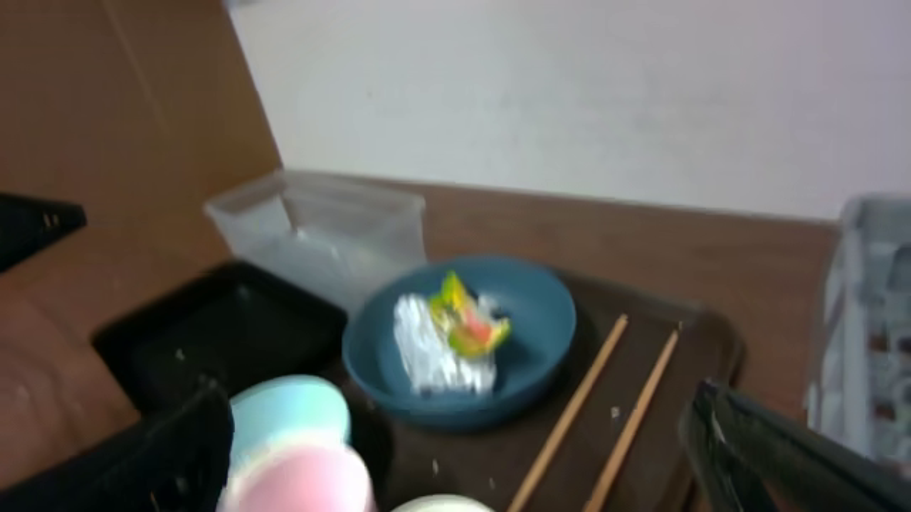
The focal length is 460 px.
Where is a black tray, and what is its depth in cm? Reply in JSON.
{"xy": [238, 329], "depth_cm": 53.0}
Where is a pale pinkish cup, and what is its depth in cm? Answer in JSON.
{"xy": [311, 478], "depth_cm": 25.5}
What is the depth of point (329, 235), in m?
0.688
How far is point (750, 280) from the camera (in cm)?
45.2
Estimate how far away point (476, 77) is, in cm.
68.5
